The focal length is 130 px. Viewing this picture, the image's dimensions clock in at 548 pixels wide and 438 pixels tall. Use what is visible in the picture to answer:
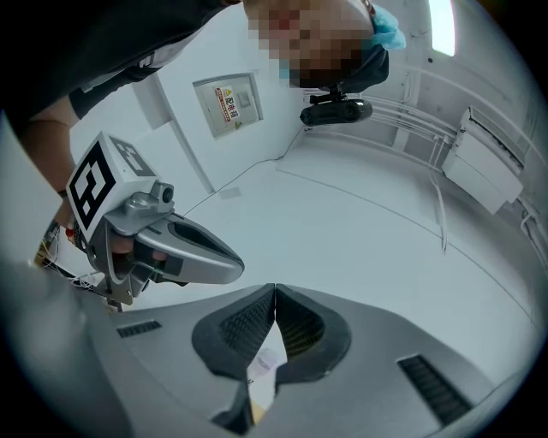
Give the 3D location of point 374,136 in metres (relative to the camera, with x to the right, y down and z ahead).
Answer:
(1.226, -1.024, 1.205)

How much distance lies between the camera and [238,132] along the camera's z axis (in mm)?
992

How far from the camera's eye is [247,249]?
2.601 feet

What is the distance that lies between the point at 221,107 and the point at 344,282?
1.47 metres

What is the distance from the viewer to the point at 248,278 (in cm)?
67.7

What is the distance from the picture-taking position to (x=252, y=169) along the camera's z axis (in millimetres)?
1221

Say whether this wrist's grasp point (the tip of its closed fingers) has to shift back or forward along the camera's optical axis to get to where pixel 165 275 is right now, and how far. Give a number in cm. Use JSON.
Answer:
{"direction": "back", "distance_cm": 2.4}

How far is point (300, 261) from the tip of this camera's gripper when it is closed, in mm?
639

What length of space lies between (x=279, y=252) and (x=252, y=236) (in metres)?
0.22

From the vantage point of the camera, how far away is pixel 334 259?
26.40 inches

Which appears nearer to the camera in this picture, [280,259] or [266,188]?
[280,259]

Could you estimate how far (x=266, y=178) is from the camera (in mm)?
1249

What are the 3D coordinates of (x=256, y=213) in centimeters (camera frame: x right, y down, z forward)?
(-14.6, -4.1, 97.3)

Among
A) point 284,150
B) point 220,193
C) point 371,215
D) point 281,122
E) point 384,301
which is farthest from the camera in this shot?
point 284,150

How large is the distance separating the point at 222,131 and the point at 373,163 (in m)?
1.53

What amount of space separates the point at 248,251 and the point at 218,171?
72.1cm

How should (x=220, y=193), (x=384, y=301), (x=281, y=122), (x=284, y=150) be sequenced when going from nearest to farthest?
1. (x=384, y=301)
2. (x=220, y=193)
3. (x=281, y=122)
4. (x=284, y=150)

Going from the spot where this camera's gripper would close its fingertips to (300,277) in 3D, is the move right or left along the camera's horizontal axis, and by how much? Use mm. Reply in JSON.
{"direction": "right", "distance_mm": 141}

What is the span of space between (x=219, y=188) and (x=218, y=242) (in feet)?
3.51

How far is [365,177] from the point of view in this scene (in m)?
1.04

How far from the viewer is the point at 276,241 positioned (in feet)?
2.62

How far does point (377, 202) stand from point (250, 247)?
3.290 ft

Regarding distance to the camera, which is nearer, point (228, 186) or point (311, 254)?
point (311, 254)

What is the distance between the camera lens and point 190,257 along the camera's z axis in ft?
0.30

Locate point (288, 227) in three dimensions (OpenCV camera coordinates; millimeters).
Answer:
(83, 61, 852)

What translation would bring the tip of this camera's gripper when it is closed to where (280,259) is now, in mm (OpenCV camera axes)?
(35, 182, 617)

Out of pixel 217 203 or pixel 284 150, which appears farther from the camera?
pixel 284 150
